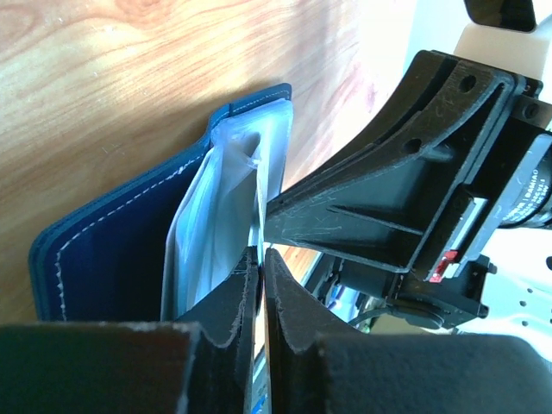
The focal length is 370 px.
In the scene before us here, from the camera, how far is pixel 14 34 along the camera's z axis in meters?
0.078

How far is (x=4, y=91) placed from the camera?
7.9 centimetres

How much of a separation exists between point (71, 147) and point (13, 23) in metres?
0.031

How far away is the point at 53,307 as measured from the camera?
0.327 ft

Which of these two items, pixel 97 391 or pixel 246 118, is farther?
pixel 246 118

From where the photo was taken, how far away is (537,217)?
0.637 feet

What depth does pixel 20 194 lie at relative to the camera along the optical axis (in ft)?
0.291

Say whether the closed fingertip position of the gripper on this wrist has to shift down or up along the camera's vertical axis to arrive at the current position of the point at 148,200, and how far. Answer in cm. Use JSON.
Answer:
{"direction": "up", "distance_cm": 2.1}

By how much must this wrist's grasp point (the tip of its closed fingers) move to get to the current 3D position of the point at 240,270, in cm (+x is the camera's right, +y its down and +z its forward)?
(-0.5, 0.0, -3.6)

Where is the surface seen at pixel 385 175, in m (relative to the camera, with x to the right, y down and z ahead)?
(0.050, -0.014, 0.173)

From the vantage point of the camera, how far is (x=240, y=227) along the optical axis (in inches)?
6.24

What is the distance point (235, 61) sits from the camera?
0.511ft

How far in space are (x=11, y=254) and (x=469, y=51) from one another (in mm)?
206

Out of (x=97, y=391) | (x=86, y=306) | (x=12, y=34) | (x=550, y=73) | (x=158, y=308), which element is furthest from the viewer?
(x=550, y=73)

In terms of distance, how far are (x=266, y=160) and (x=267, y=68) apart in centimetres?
4.6

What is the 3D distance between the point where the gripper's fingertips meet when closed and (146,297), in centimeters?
4.6

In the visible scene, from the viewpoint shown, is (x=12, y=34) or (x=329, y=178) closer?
(x=12, y=34)

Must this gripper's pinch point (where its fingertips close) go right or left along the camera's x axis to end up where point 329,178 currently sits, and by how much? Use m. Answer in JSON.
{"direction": "right", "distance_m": 0.031}

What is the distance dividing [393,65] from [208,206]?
402mm

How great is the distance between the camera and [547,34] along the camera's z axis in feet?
0.513

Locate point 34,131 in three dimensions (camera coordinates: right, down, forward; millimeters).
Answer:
(-58, -18, 87)

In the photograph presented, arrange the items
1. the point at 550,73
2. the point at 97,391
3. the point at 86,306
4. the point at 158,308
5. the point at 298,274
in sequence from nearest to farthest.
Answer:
the point at 97,391 → the point at 86,306 → the point at 158,308 → the point at 550,73 → the point at 298,274

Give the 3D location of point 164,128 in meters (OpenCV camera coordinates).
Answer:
(-0.039, -0.027, 0.128)

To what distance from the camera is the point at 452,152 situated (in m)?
0.165

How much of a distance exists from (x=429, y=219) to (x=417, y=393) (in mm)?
159

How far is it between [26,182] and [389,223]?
147 mm

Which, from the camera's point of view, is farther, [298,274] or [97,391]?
[298,274]
